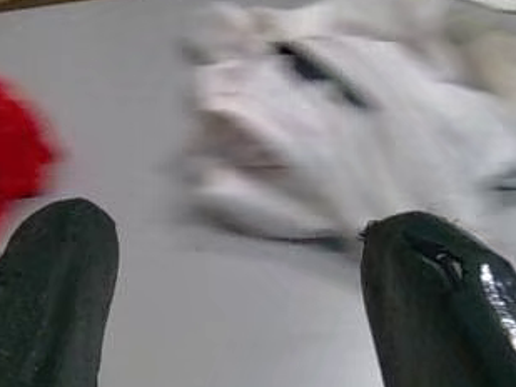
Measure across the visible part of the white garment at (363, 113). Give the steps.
True size ≈ 16.5 cm
Edge pixels: (199, 124), (502, 105)
Apparent size = √((502 − 199)² + (124 − 105)²) = 304 px
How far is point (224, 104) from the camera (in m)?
0.33
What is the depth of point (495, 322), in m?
0.07
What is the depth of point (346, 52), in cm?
34.6
